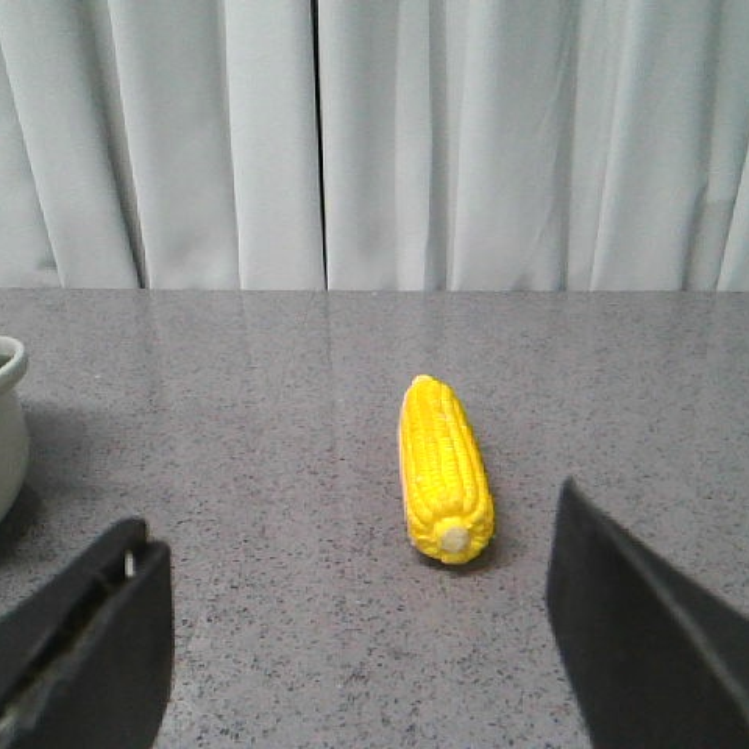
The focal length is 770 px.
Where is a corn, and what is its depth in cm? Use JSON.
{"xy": [443, 479], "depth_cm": 41.2}
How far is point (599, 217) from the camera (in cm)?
73.9
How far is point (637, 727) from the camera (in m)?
0.09
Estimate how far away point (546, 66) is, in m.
0.68
